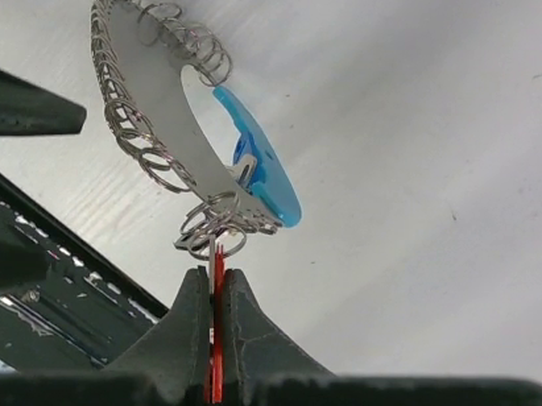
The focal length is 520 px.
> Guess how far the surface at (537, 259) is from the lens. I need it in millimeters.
422 millimeters
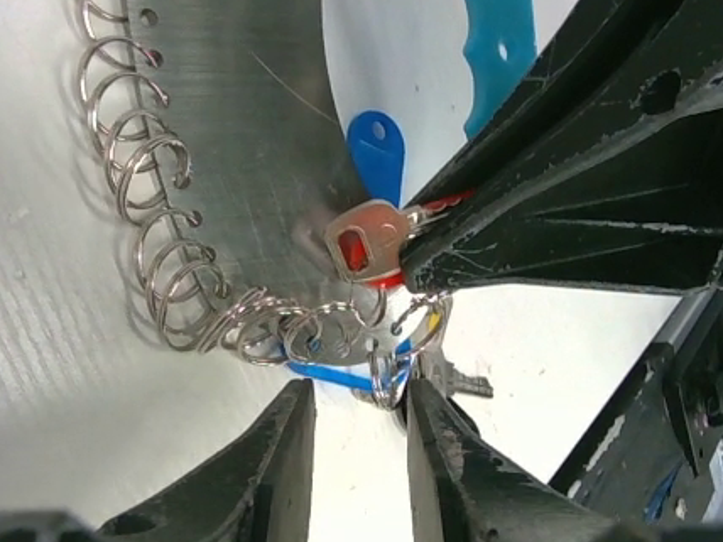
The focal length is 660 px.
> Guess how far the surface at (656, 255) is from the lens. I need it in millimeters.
173 millimeters
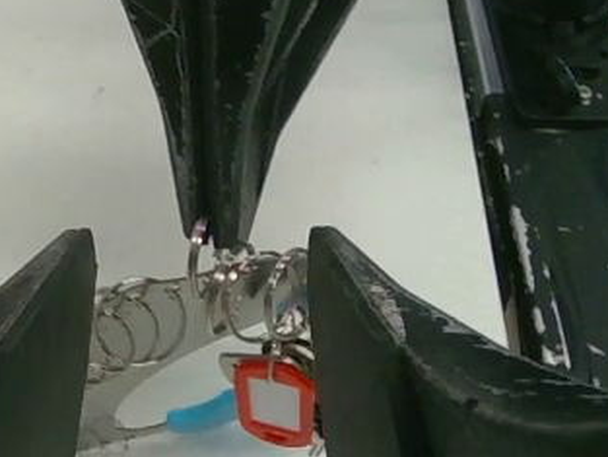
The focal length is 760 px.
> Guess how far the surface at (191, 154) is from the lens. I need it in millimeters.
155 millimeters
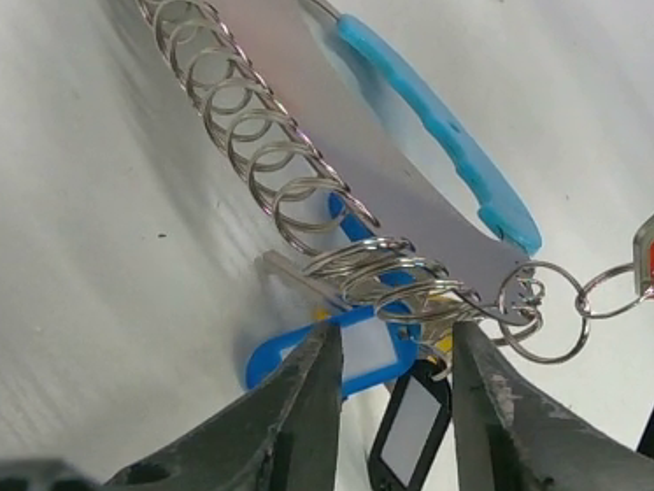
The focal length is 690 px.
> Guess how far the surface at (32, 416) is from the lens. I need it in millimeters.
158 millimeters
